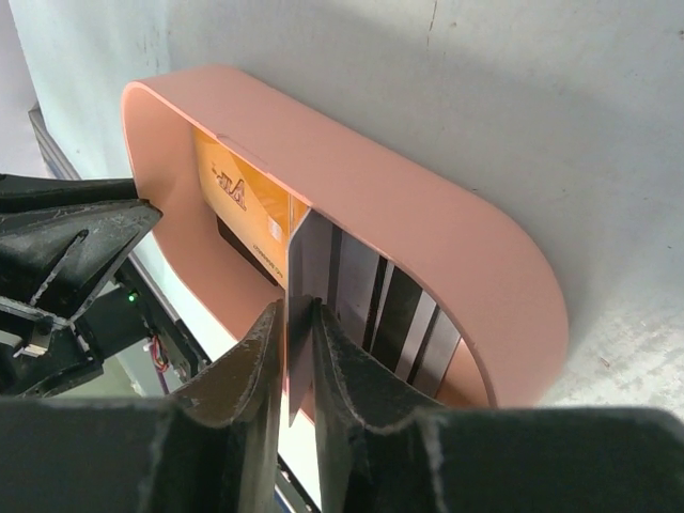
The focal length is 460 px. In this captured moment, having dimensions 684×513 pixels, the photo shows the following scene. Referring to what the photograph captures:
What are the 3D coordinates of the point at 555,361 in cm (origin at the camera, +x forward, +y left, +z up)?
(12.3, -5.4, -2.7)

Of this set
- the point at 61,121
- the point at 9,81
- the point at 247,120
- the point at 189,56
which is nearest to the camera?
the point at 247,120

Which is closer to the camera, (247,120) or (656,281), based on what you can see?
(656,281)

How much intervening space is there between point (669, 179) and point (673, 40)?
0.03 m

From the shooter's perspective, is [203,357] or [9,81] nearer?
[203,357]

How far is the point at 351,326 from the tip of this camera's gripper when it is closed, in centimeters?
4.9

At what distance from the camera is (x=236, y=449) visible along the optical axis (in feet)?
0.14

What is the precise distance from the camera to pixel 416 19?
12.2 centimetres

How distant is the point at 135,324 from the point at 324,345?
41.9cm

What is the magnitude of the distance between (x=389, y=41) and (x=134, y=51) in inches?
7.56

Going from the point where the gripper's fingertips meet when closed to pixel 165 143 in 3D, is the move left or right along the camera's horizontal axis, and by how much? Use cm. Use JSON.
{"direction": "left", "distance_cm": 6.9}

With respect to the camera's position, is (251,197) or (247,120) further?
(251,197)

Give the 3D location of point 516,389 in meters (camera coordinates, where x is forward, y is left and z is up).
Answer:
(0.112, -0.041, -0.031)

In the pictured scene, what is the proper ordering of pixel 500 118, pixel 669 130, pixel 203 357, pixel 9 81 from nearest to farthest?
pixel 669 130 < pixel 500 118 < pixel 203 357 < pixel 9 81

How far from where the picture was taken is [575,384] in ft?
0.44

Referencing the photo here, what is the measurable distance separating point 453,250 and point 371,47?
6.8cm

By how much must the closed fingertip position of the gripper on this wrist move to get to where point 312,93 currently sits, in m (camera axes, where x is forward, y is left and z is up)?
(0.014, -0.004, 0.074)

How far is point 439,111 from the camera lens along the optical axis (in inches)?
5.08

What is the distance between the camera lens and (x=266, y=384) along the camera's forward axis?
0.08 m

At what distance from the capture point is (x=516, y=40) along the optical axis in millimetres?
106

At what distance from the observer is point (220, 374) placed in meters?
0.09

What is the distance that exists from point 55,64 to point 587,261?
45.1 cm

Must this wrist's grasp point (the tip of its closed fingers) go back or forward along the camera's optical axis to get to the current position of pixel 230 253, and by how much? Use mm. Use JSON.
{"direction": "forward", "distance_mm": 87}

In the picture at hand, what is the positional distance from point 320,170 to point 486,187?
4.5 centimetres

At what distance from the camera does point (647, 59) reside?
91mm

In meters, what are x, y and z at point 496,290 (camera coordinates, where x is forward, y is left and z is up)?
(0.108, -0.035, -0.008)

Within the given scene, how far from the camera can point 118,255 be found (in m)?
0.23
